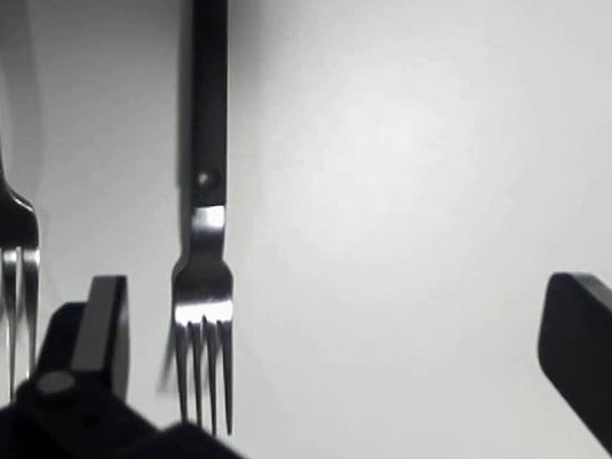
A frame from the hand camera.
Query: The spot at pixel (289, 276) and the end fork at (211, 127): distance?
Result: 6.4 centimetres
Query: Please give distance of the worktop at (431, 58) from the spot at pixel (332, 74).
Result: 3.3 centimetres
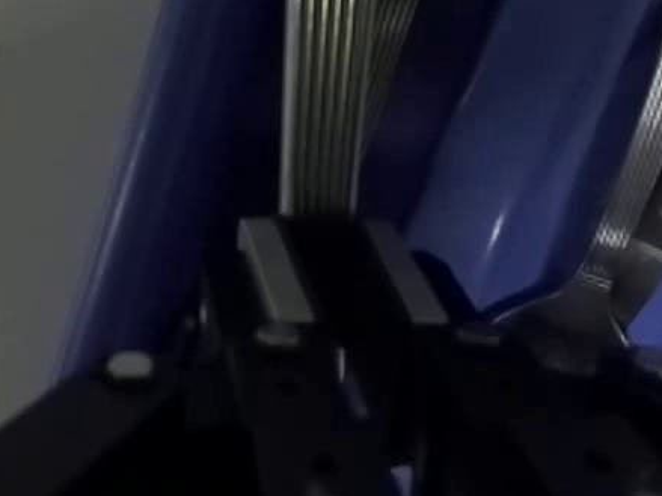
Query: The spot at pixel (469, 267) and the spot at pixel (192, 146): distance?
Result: 7.2 centimetres
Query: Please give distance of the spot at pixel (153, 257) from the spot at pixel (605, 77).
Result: 10.6 centimetres
